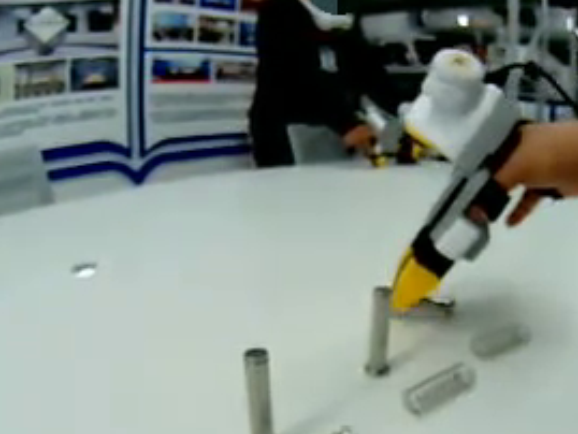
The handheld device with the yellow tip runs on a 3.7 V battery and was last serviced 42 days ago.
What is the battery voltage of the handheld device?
The handheld device runs on a 3.7 V battery.
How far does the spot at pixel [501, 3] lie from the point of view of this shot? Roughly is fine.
8 feet
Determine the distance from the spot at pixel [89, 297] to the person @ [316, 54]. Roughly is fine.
4 feet
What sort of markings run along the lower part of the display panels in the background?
Blue stripes
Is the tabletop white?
Yes, it is.
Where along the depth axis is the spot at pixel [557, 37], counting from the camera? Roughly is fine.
10 feet
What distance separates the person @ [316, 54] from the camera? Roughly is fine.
5 feet
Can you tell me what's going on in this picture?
A hand holds a gripper device with a yellow tip beside an upright metal cylinder on a white table, with someone in dark clothing and display panels in the background.
